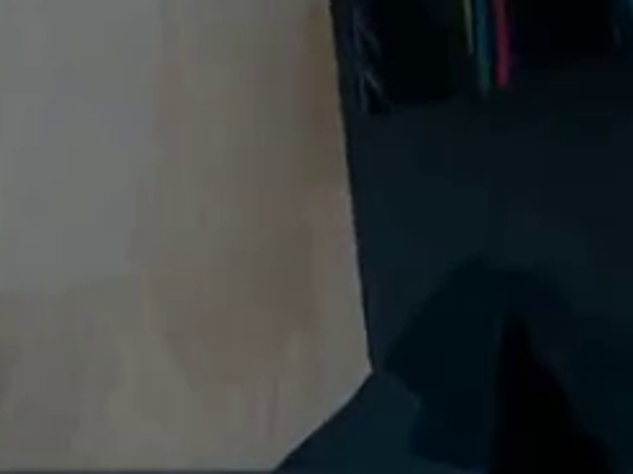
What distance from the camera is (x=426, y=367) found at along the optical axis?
0.08 meters

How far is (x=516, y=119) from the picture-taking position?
0.13 meters

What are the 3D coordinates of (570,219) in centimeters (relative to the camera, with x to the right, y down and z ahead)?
(3.9, -0.3, 12.3)

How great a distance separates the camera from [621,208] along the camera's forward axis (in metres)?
0.12

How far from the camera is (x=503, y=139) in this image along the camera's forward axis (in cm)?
13.0

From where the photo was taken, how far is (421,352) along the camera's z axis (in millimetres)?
80

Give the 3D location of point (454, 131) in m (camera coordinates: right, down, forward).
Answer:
(0.023, -0.017, 0.133)

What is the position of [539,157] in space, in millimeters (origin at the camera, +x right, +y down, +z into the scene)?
(35, -13, 127)

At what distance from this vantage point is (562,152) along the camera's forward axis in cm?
12.7

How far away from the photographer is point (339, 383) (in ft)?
0.47

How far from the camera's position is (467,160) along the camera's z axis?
0.13 metres

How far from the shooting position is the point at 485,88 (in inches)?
5.27
